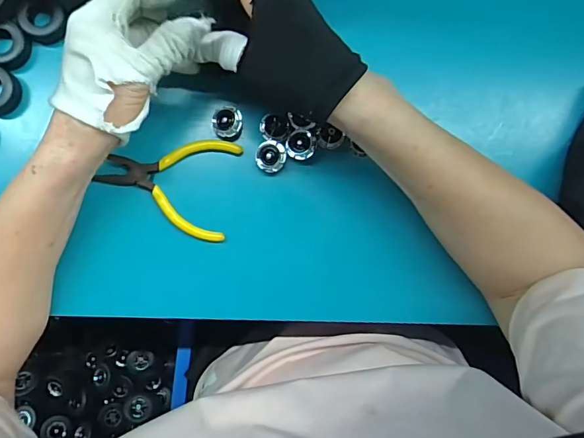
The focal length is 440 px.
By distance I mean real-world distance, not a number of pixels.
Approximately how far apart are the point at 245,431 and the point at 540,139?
33.7 cm

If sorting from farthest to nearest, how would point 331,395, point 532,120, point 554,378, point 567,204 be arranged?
1. point 567,204
2. point 532,120
3. point 331,395
4. point 554,378

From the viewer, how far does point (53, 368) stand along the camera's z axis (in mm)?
546

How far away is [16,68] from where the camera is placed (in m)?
0.35

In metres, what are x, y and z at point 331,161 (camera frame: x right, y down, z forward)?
(0.032, -0.048, 0.365)

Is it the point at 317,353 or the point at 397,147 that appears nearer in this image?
the point at 397,147

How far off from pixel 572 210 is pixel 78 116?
42.5 cm

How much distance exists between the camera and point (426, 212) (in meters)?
0.34

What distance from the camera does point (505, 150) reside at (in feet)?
1.26

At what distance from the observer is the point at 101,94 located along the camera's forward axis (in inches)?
10.52

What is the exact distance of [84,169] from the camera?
0.963 ft

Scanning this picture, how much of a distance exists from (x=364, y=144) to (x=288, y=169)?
0.09 meters

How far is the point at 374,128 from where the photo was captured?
11.39 inches

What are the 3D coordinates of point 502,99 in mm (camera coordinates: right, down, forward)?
(185, -105, 398)

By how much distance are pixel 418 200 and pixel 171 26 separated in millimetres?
211

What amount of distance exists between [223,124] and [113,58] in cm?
10.3

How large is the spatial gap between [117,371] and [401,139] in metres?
0.48

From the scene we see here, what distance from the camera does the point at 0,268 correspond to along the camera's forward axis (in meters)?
0.28

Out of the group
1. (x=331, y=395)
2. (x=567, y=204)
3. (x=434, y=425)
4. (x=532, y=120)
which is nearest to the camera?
(x=434, y=425)

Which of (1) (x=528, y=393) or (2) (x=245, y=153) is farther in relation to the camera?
(2) (x=245, y=153)

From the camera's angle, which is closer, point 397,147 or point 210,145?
point 397,147

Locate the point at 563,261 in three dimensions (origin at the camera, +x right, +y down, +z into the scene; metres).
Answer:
(0.180, 0.028, 0.302)

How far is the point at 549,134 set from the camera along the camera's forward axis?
15.06 inches
